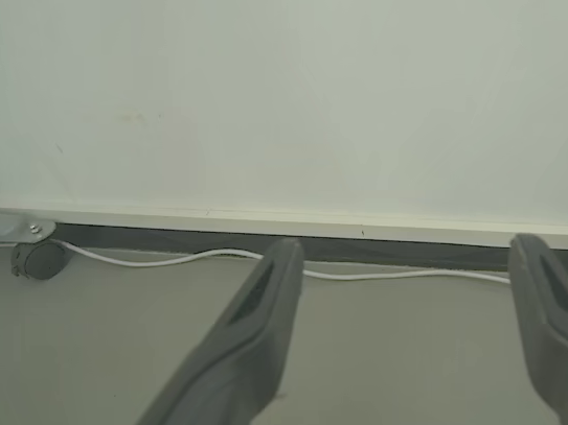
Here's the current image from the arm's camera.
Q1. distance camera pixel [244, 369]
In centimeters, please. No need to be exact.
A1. 8 cm

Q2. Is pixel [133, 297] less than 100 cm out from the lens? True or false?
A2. true

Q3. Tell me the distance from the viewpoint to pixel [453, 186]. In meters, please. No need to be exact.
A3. 0.56 m

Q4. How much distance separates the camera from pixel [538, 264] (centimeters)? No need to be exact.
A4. 9 cm

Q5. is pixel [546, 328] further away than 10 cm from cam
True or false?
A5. false

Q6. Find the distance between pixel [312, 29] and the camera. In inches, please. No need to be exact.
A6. 20 in

